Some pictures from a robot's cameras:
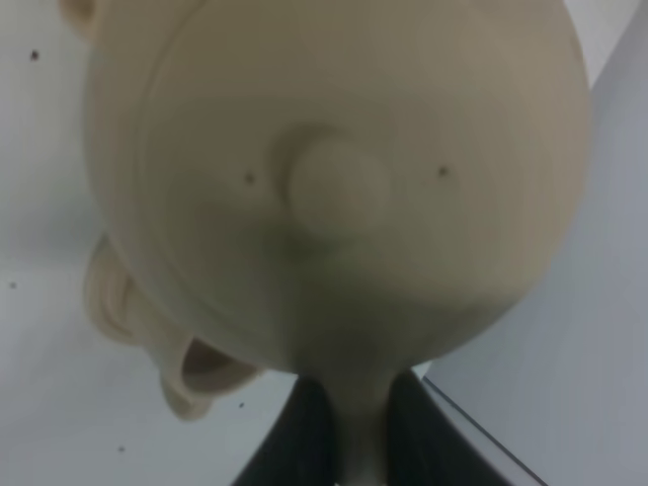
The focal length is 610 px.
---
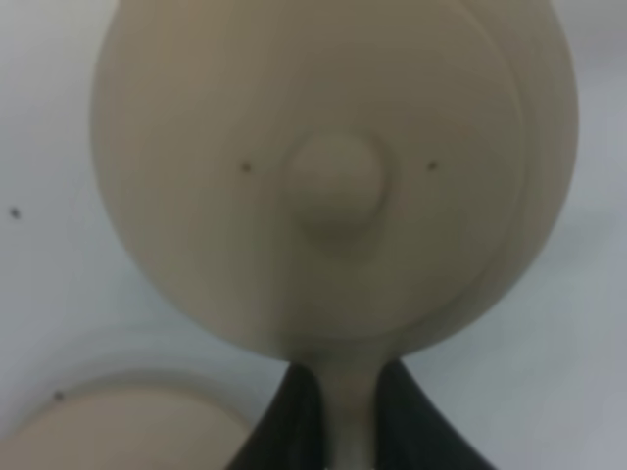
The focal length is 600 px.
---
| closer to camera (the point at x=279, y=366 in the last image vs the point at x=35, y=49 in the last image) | point at x=35, y=49 in the last image |
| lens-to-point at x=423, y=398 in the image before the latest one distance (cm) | 10.3 |
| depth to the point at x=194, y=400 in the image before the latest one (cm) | 22.8 |
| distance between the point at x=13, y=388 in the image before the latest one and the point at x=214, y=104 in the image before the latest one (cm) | 16.4 |
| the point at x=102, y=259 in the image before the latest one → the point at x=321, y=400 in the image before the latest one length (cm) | 12.8 |
